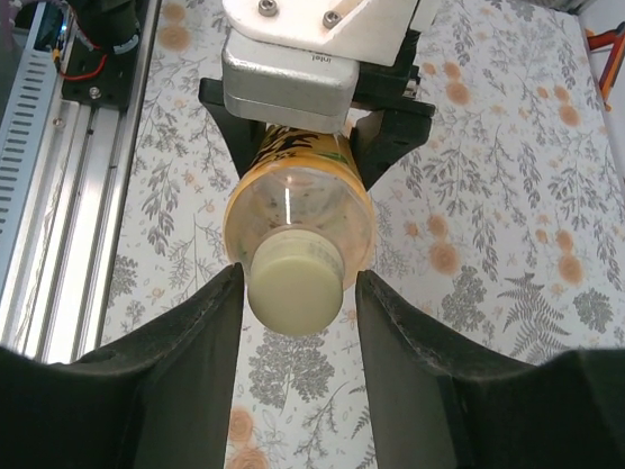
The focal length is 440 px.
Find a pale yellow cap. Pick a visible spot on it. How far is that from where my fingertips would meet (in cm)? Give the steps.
Where the fingertips would meet: at (299, 279), depth ≈ 14.9 cm
Pale yellow cap: at (298, 268), depth ≈ 13.1 cm
Ahead = object depth − fingertip depth = 13.1 − 14.9 = -1.8 cm
Right of the fingertips ≈ 0.0 cm
Down from the fingertips ≈ -0.5 cm
Straight-line distance = √(ahead² + right² + down²) = √((-1.8)² + 0.0² + (-0.5)²) = 1.9 cm
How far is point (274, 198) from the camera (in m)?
0.162
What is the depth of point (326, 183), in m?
0.164
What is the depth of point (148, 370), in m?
0.065
